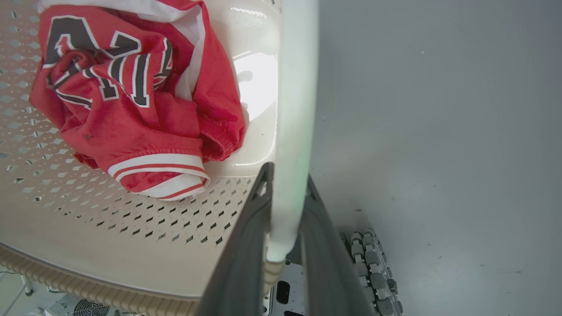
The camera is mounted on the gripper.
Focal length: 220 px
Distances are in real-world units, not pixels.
- I want to know how far the spot at pixel column 386, row 199 is from the spot at pixel column 463, row 231. Tell me briefly.
- Around 13.9 centimeters.
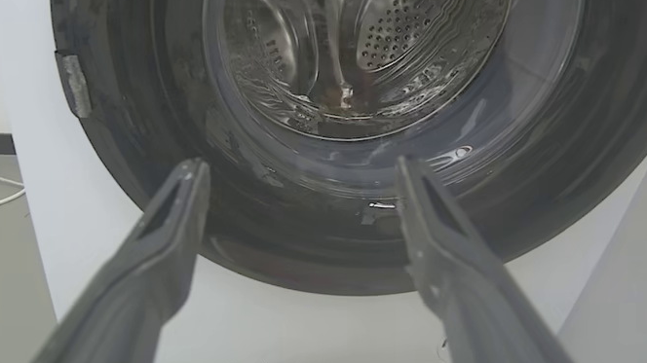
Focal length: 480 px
- I want to know how far the spot at pixel column 589, row 295 is from the spot at pixel column 119, row 31. Tell me briefly.
- Around 88.3 centimeters.
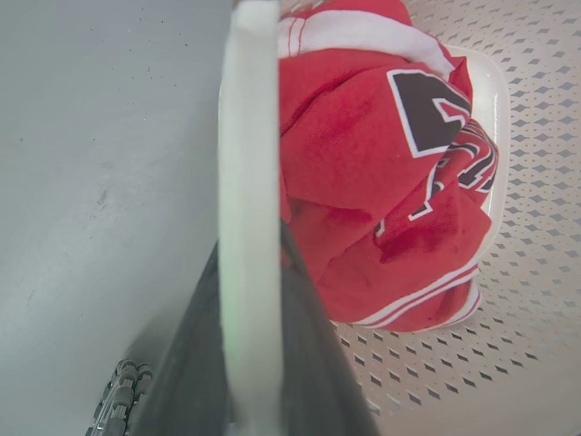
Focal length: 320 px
- I want to know how far the spot at pixel column 315, row 184 is from the spot at pixel column 402, row 257. Tell me briefly.
- Around 6.8 centimeters.
